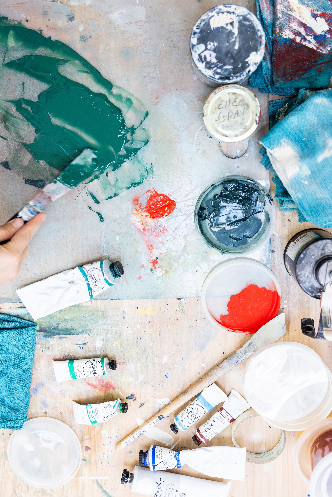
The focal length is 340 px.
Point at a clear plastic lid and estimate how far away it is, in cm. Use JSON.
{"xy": [45, 453], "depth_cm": 56.5}
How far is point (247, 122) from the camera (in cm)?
46.6
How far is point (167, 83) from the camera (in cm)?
51.9
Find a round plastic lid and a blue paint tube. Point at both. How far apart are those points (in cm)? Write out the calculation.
Round plastic lid: at (232, 287), depth: about 54.0 cm
Blue paint tube: at (198, 460), depth: about 54.6 cm
Offset across the image: about 28.3 cm
Depth offset = 54.6 - 54.0 = 0.6 cm
Total distance = sqrt(offset across the image^2 + depth offset^2) = sqrt(28.3^2 + 0.6^2) = 28.3 cm
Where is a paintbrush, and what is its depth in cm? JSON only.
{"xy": [215, 374], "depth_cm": 53.1}
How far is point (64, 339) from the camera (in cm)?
55.3
